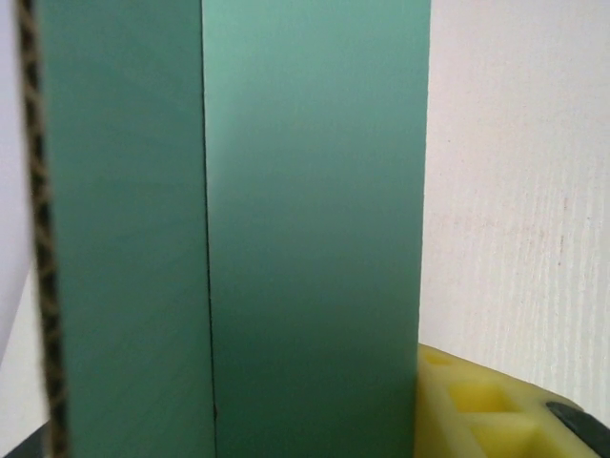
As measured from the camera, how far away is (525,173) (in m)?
0.20

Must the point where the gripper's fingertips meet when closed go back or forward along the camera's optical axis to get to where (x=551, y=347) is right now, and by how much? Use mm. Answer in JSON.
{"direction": "forward", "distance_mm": 84}

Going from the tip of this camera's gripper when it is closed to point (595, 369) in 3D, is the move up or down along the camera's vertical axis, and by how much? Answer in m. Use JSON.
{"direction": "down", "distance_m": 0.029}

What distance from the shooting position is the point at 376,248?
70 millimetres

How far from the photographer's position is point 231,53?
6.6 cm

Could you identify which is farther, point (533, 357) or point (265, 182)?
point (533, 357)

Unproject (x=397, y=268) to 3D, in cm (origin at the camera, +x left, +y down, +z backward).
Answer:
(-1.8, 0.7, -7.1)

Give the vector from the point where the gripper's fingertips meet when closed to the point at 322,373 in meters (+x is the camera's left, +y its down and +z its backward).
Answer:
(-0.002, -0.006, 0.020)

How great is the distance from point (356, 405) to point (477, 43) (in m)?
0.24

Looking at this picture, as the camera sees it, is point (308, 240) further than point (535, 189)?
No

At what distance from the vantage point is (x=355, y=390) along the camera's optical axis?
73 mm

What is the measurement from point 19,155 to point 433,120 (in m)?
0.55

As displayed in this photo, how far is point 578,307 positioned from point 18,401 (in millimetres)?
522

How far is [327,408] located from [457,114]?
206 mm

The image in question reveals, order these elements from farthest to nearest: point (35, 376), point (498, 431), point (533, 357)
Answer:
1. point (35, 376)
2. point (533, 357)
3. point (498, 431)

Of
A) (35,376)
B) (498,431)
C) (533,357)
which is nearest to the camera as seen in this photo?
(498,431)

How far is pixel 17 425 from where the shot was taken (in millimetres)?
398

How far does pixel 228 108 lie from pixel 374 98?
2.7cm

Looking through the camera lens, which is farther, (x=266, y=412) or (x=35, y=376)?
(x=35, y=376)

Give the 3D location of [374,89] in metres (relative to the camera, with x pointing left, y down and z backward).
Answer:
(-0.013, -0.025, -0.068)

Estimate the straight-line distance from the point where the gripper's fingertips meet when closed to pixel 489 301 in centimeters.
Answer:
14.0

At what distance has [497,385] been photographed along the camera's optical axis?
0.07 meters

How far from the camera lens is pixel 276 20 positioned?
0.07m

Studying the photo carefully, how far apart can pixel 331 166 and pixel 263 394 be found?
46 millimetres

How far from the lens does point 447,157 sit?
0.733ft

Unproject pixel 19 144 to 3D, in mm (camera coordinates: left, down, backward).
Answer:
(389, -116, -508)

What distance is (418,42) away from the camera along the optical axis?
67 mm
